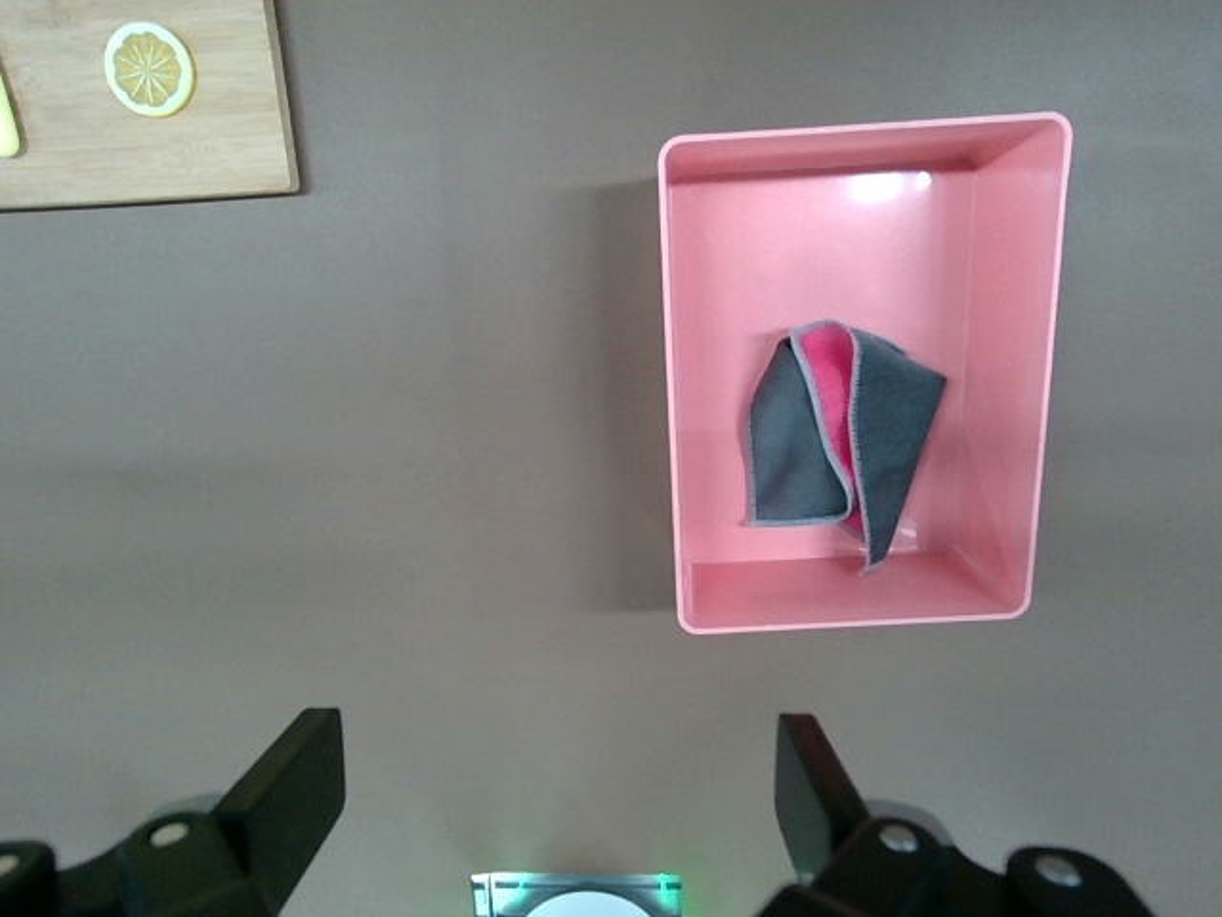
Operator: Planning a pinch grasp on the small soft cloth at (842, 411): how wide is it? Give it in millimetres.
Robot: 133 millimetres.
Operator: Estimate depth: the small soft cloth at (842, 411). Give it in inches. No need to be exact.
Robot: 21 inches.
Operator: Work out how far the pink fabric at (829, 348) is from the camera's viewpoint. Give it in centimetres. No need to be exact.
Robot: 53 centimetres.
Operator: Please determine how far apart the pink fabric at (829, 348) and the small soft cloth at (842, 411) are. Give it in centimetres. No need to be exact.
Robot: 5 centimetres.
